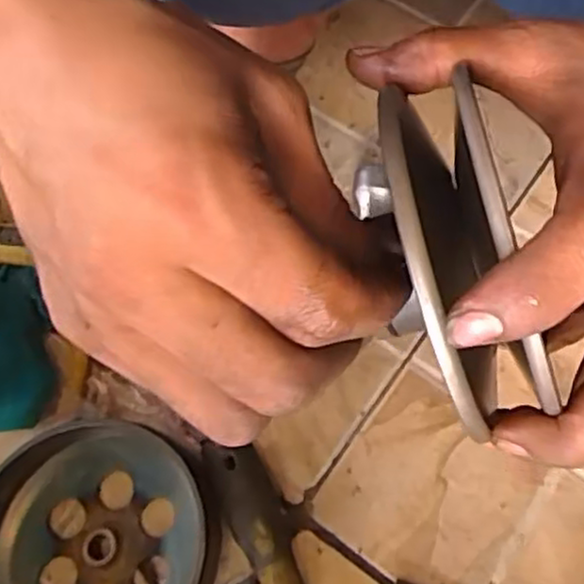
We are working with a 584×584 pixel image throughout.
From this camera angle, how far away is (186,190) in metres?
0.159

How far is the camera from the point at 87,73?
17.5 cm

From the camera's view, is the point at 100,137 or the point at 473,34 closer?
the point at 100,137

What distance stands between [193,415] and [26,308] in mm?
274

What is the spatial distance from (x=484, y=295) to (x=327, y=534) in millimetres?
253

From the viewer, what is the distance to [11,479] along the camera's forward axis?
1.291 ft

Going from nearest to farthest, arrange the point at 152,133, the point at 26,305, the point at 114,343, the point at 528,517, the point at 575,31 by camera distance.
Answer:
the point at 152,133
the point at 114,343
the point at 575,31
the point at 528,517
the point at 26,305

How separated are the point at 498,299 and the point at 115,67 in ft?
0.343

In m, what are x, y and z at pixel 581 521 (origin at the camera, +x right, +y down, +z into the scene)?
(0.150, 0.118, 0.366)

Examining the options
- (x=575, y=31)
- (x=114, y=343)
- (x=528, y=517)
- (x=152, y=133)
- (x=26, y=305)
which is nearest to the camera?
(x=152, y=133)

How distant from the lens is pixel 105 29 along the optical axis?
0.177m

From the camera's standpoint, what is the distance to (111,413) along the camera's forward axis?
0.419 meters

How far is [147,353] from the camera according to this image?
19.1 centimetres

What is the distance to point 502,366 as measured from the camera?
0.394 m

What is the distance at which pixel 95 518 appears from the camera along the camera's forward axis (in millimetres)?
403

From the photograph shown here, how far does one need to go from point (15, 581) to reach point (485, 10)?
17.17 inches

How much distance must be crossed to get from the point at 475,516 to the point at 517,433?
0.186 m

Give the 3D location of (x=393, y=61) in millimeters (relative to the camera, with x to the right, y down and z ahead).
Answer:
(33, -75, 229)

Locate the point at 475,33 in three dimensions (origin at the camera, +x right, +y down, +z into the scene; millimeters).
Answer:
(60, -85, 226)

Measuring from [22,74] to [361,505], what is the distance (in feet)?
0.911

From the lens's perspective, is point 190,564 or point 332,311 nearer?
point 332,311

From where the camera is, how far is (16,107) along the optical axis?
19.0 cm

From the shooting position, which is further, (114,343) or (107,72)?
(114,343)
